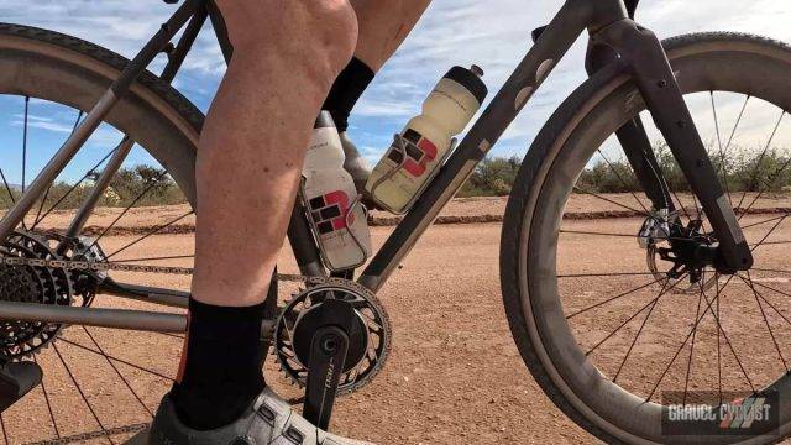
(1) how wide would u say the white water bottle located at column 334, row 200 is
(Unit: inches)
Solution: Roughly 2.7 in.
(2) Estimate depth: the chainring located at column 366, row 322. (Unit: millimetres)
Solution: Roughly 1102 mm.
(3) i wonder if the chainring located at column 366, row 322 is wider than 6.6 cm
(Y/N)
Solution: Y.
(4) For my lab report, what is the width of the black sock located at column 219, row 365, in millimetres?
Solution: Roughly 90 mm.
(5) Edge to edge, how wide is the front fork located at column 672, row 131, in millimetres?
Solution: Roughly 99 mm.
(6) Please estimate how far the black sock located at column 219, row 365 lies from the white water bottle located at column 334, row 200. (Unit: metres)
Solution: Roughly 0.275 m.
